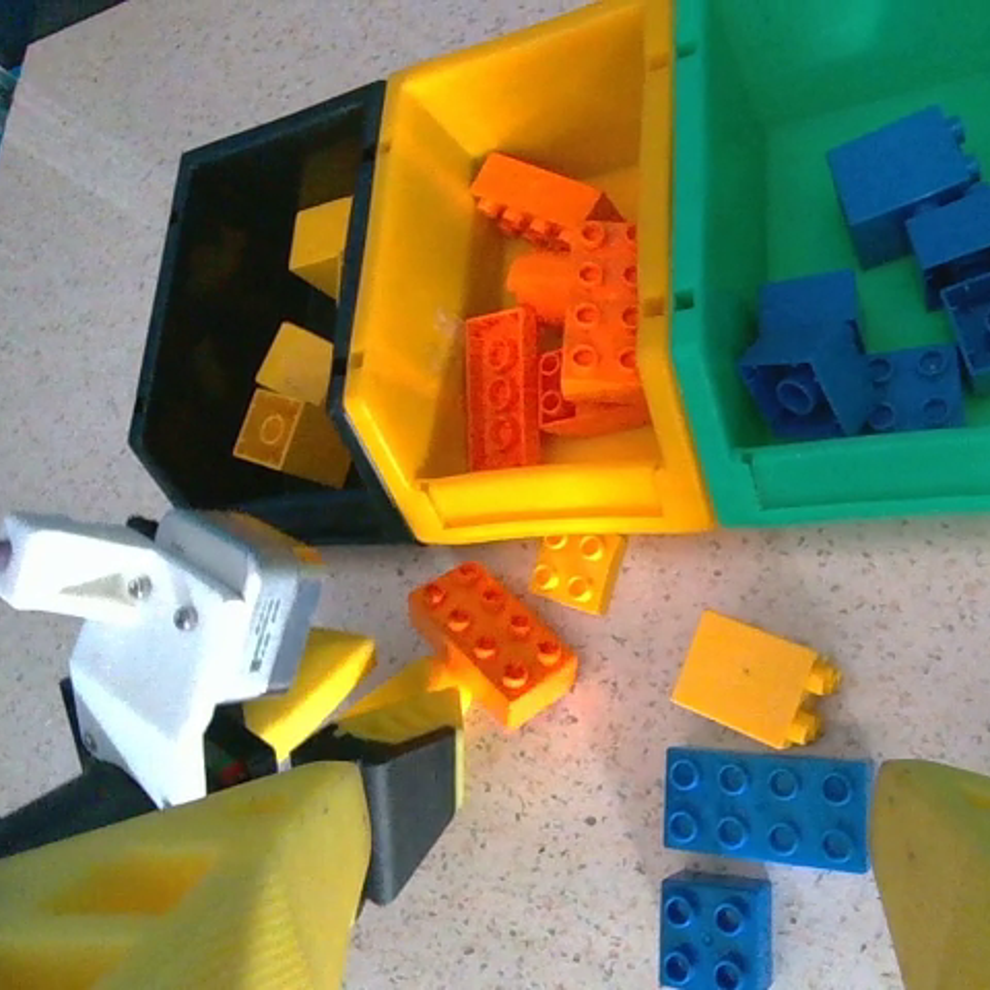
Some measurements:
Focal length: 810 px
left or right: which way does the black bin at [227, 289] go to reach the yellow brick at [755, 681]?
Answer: right
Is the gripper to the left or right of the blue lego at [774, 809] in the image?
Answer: left
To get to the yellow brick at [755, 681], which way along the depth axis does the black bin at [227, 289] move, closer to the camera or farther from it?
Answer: closer
